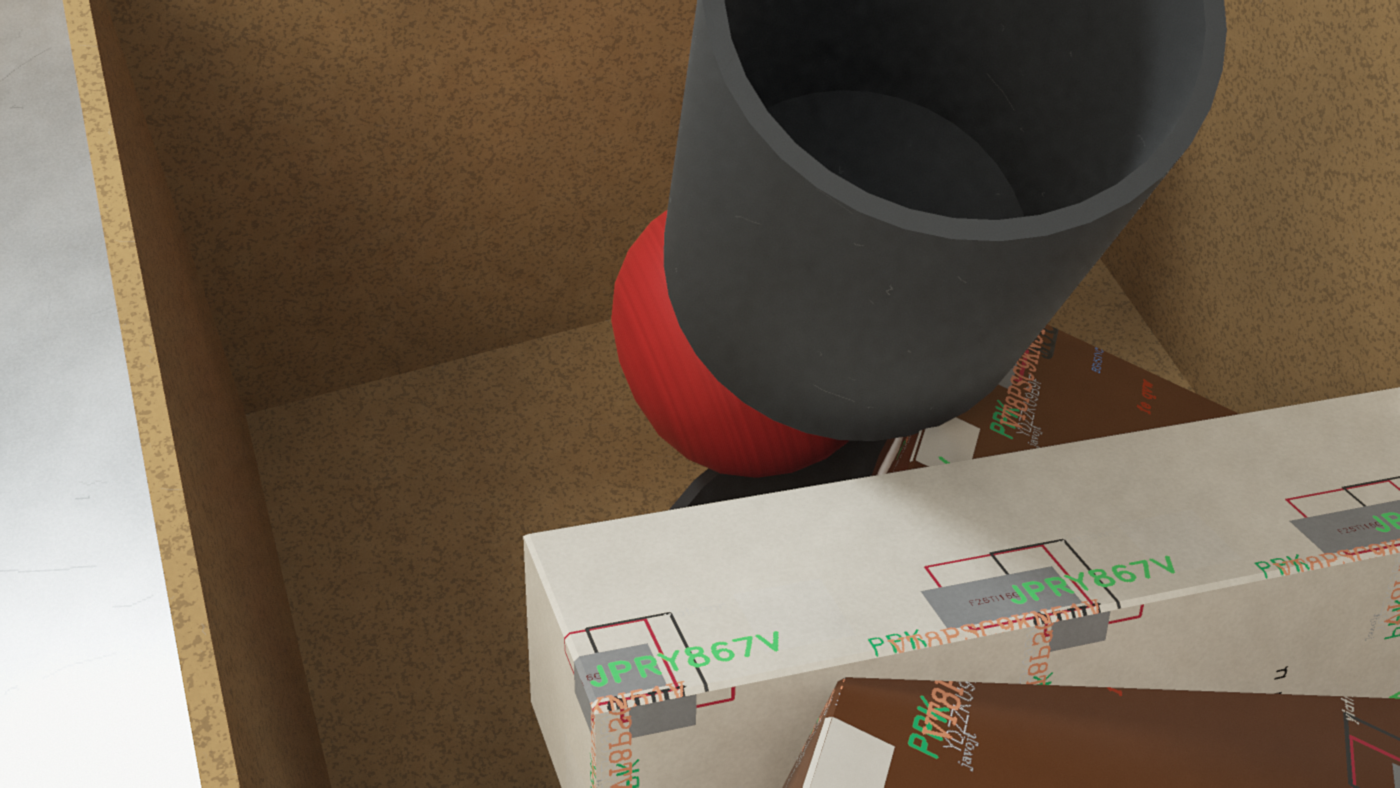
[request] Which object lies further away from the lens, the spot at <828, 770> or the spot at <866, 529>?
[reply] spot at <866, 529>
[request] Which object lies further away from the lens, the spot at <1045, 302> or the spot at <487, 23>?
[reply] spot at <487, 23>
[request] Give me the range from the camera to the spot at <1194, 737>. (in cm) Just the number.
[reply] 26.3
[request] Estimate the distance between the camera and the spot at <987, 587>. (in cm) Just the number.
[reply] 26.1
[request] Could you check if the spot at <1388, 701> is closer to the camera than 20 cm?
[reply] no
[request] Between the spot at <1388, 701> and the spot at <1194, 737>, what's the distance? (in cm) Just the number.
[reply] 4.9
